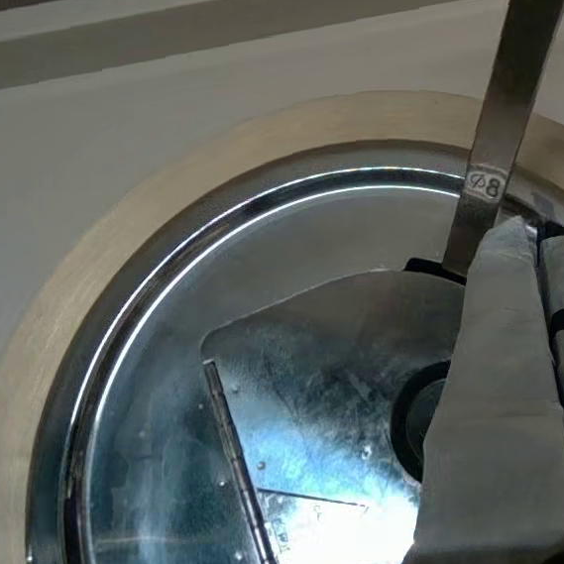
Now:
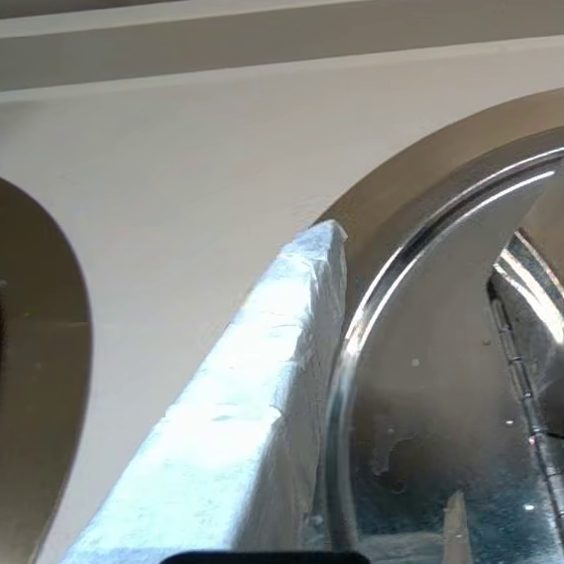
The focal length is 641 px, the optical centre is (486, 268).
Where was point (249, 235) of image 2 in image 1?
out of view
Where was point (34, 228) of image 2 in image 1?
out of view
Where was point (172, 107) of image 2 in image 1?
out of view
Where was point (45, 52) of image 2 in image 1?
out of view
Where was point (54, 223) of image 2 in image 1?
out of view
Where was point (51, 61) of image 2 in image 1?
out of view
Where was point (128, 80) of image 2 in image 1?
out of view
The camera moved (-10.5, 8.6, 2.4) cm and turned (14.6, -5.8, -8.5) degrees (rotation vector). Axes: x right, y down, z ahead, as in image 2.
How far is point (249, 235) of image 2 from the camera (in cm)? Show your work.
Same point in image 1: out of view, so can't triangulate
Depth by eye: about 22.0 cm
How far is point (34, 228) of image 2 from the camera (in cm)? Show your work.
Same point in image 1: out of view, so can't triangulate
Depth by eye: about 22.6 cm
